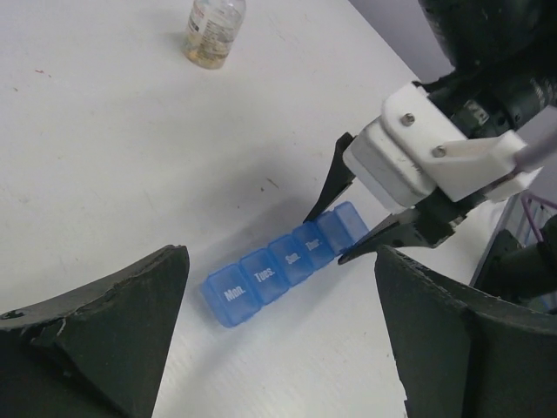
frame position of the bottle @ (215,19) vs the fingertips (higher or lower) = higher
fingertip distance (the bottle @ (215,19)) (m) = 0.282
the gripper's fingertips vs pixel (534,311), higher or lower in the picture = higher
